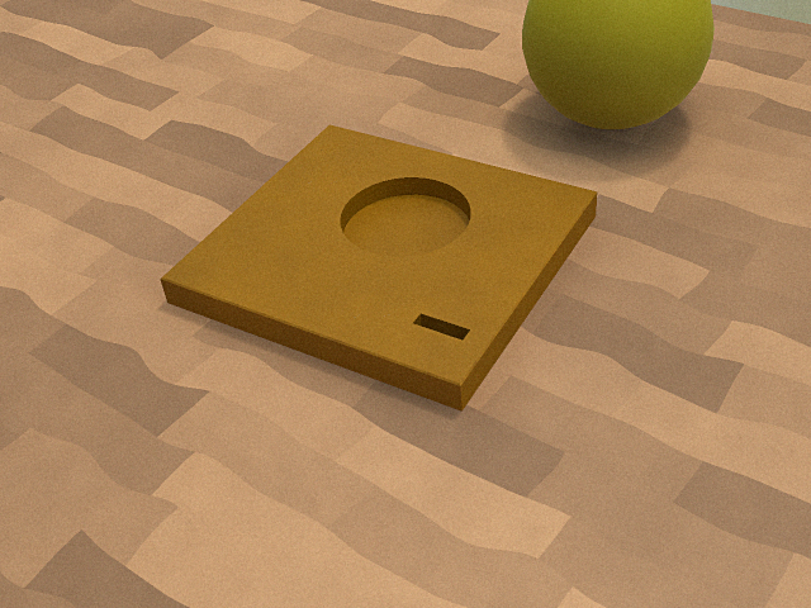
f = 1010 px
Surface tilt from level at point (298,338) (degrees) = 90
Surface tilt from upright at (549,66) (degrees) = 0
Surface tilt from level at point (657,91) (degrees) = 78
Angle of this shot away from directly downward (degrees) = 48
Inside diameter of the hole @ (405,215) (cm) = 4
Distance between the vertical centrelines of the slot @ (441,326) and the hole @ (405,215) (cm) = 5
